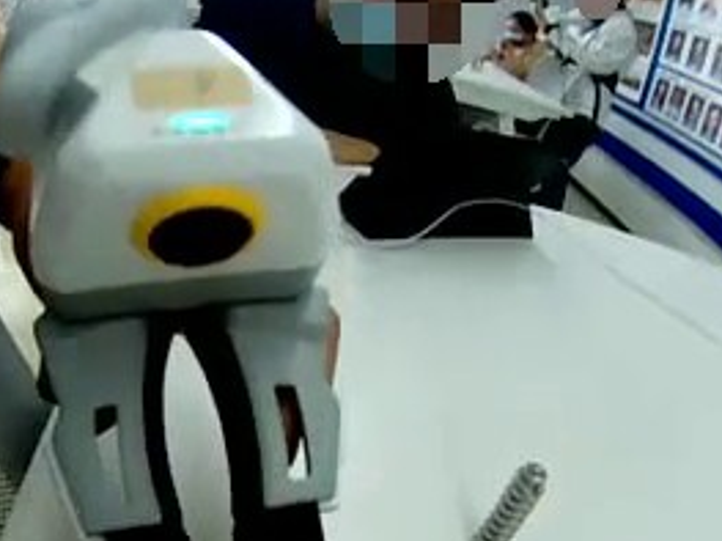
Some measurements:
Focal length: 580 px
Q: How far is the spot at pixel (641, 418) from where the picture was taken?
A: 38.5 centimeters
Q: When you look at this picture and think about how far things are from the camera, which would you say is nearer, the spot at pixel (690, 281) or the spot at pixel (671, 17)?
A: The spot at pixel (690, 281)
Q: Depth to the spot at pixel (78, 410), please.
A: 13.4 centimeters
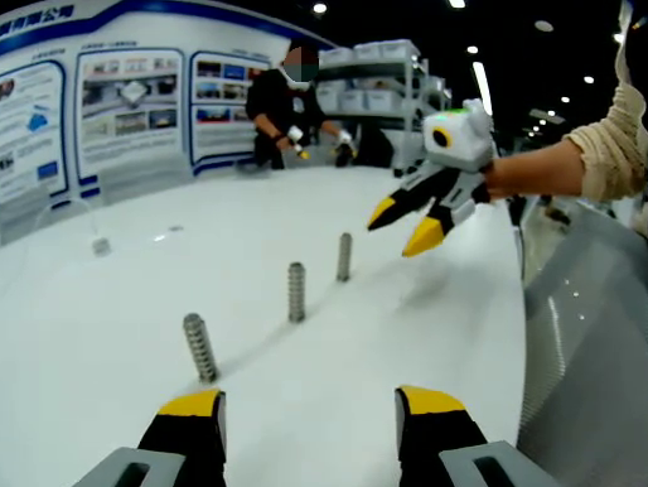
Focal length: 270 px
Q: How far is the spot at pixel (216, 396) from where the picture was taken?
A: 8.7 centimeters
Q: When you look at this picture and think about how far things are from the camera, which would you say is nearer, the spot at pixel (335, 443) or the spot at pixel (270, 251)?
A: The spot at pixel (335, 443)
Q: Depth to the spot at pixel (120, 371), please.
A: 15.6 centimeters
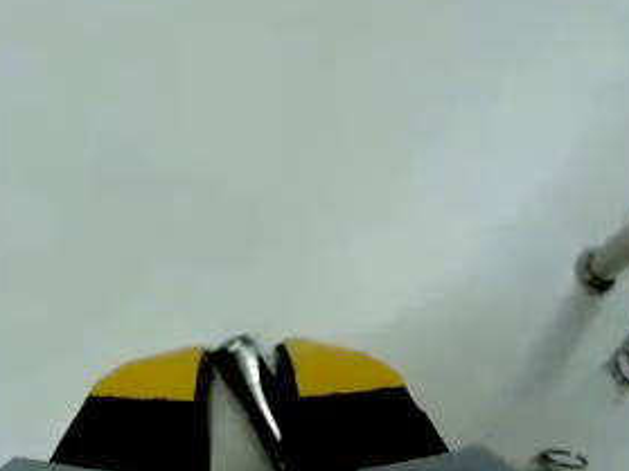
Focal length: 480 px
Q: How far is the spot at pixel (470, 102) from where the picture was taken?
A: 17.4 centimeters
Q: When you look at this picture and think about how far things are from the camera, which would you say is nearer, the spot at pixel (463, 34) or the spot at pixel (366, 131)?
A: The spot at pixel (366, 131)
Q: Depth to the spot at pixel (149, 334), please.
A: 13.0 centimeters
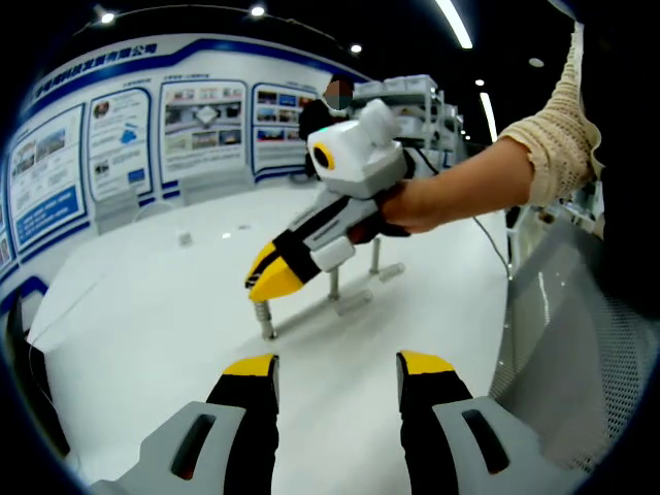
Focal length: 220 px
Q: How far is the spot at pixel (332, 372) from where the picture was taken?
A: 18.2 centimeters
Q: When you look at this picture and think about how far things are from the camera, which would you say is nearer, the spot at pixel (238, 323) or the spot at pixel (494, 122)?
A: The spot at pixel (238, 323)
Q: Depth to the spot at pixel (208, 164), please.
A: 179.1 centimeters
